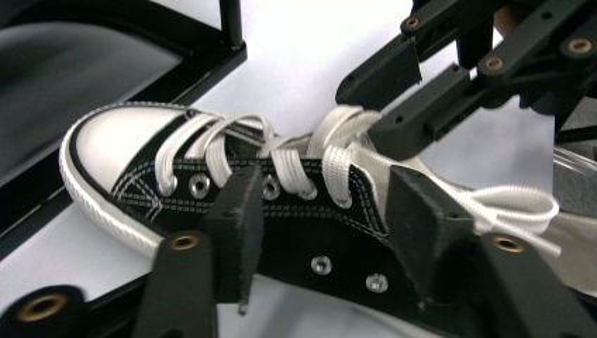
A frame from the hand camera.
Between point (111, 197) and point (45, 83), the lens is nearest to point (111, 197).
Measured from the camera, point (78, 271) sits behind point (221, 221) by nine centimetres.
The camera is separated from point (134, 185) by fifteen centimetres.
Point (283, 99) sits twenty-five centimetres from the camera.
